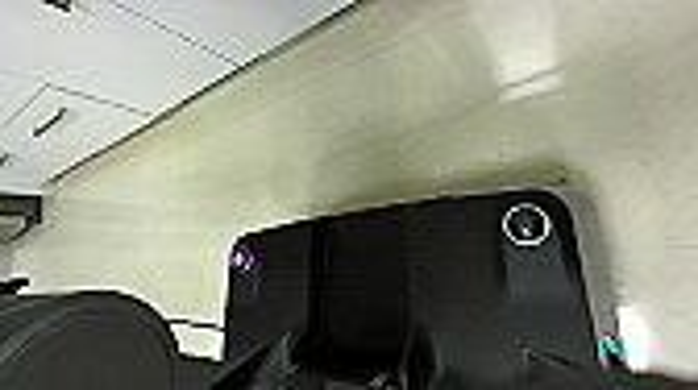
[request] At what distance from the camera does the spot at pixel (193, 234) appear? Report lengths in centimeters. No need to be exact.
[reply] That's 134 centimeters.
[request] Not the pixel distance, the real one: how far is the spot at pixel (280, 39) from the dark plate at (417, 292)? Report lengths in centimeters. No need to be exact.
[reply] Around 82 centimeters.
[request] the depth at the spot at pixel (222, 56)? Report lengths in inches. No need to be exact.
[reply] Somewhere near 43 inches.
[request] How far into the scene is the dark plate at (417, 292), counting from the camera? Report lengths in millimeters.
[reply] That's 548 millimeters.
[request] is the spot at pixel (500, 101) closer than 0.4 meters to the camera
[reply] No
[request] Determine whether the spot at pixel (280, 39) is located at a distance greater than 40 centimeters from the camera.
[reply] Yes
